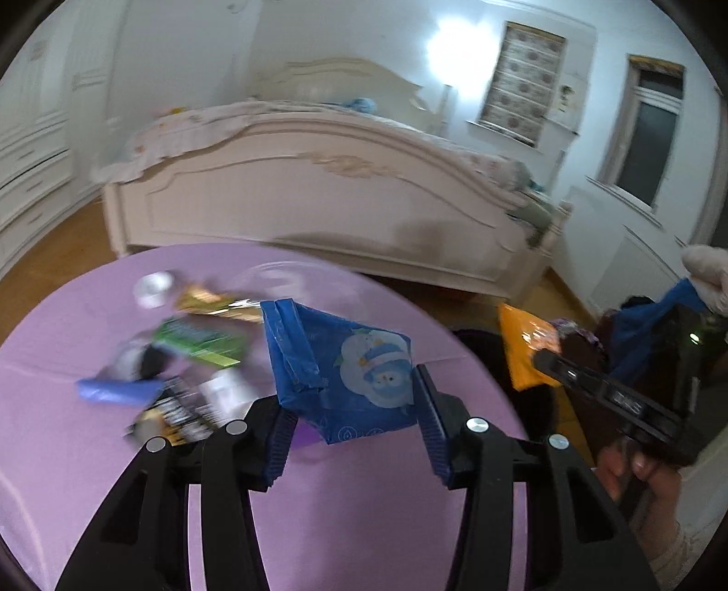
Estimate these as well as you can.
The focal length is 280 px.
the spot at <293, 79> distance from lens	2075 mm.
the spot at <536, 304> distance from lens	1631 mm.
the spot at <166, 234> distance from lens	918 mm.
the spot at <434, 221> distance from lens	998 mm.
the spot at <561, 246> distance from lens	1931 mm.
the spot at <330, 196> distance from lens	914 mm.
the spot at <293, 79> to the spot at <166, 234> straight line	2181 mm.
